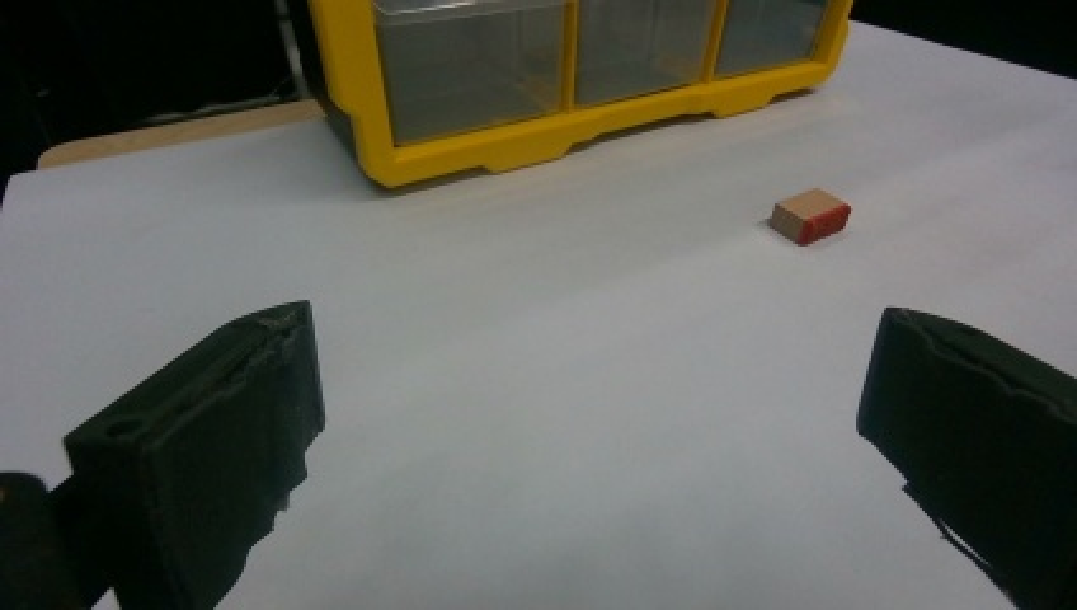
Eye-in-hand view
How far should the jaws open to grab the small wooden block located at (809, 217)? Tell me briefly.
Answer: 3.7 centimetres, roughly.
